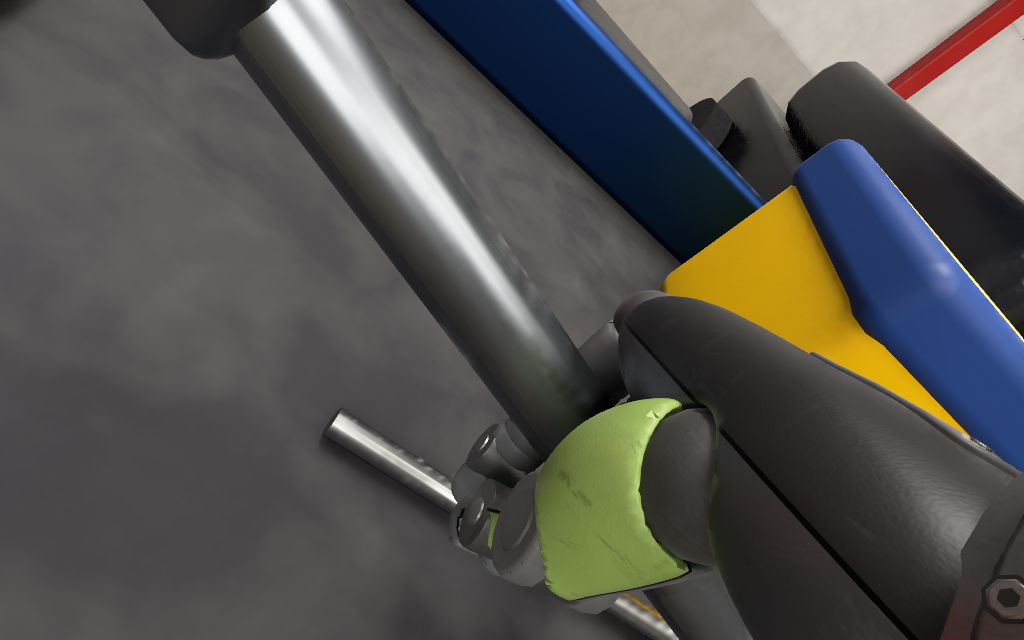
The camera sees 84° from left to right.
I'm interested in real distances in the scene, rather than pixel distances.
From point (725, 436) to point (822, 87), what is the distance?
4.08 meters

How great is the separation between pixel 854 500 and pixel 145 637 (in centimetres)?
16.5

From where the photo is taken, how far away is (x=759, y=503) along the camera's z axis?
0.228ft

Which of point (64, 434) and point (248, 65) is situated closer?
point (248, 65)

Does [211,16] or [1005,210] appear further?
[1005,210]

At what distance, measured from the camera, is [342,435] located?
0.662 feet

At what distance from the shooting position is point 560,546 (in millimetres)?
101

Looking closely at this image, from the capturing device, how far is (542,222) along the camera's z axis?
41.9 cm

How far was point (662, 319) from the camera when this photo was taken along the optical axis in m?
0.12

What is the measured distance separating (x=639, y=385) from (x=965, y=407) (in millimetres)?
274

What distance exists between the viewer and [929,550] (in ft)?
0.18

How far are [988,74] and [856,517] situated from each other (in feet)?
23.41

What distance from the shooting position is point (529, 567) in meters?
0.11

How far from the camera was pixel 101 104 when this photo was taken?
0.730 ft

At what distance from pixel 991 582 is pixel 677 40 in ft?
20.78

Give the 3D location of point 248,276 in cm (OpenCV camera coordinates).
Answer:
(-10.4, -1.7, 22.4)

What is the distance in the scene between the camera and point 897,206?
0.31 meters

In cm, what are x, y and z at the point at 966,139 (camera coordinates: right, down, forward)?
(446.4, -177.3, 558.7)

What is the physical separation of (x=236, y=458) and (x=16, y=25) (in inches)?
7.45

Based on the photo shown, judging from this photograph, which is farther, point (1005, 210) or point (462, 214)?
point (1005, 210)

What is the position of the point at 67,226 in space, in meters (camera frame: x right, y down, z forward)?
(-0.147, -0.031, 0.188)

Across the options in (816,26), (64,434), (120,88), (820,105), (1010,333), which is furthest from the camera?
(816,26)

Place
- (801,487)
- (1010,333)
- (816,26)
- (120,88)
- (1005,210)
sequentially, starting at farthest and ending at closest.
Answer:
(816,26) > (1005,210) > (1010,333) > (120,88) > (801,487)
